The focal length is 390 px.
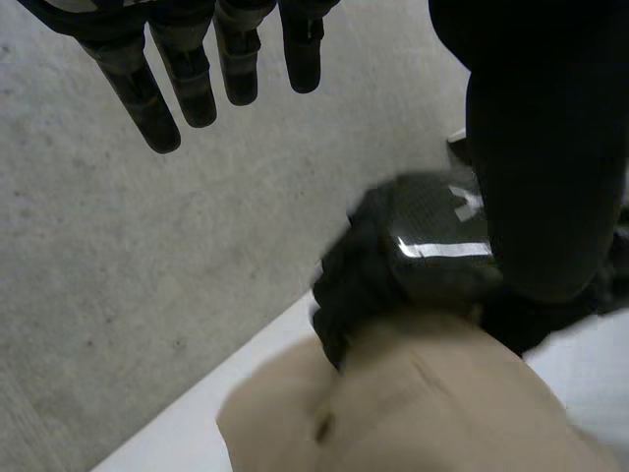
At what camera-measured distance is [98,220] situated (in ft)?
1.92

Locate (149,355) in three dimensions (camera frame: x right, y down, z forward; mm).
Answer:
(-263, 184, 609)

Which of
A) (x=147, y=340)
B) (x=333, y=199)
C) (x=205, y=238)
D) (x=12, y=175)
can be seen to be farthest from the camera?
(x=333, y=199)

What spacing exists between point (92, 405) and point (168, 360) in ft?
0.40

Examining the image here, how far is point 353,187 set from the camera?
109.0cm

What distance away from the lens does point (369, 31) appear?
129.9cm

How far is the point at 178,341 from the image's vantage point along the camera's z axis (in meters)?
0.65

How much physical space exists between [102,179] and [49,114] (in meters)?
0.11

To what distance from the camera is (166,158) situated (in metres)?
0.69

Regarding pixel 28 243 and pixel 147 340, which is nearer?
pixel 28 243

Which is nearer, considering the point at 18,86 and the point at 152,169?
the point at 18,86

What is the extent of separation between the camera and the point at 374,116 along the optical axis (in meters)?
1.24

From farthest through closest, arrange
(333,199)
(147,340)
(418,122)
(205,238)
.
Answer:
(418,122)
(333,199)
(205,238)
(147,340)

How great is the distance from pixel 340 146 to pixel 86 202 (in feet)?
2.23

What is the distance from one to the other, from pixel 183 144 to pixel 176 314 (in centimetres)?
31.0

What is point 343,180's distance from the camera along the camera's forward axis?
3.478 feet

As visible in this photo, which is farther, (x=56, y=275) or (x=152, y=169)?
(x=152, y=169)

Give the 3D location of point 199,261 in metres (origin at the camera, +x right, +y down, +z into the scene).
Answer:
(-0.211, 0.039, 0.700)

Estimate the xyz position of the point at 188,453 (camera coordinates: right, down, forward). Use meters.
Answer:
(-0.155, 0.261, 0.466)

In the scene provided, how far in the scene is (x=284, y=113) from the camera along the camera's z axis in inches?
36.60

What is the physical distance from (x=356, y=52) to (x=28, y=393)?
3.892 ft

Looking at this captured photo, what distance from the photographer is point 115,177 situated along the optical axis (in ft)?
2.02

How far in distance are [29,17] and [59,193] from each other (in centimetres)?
26.4
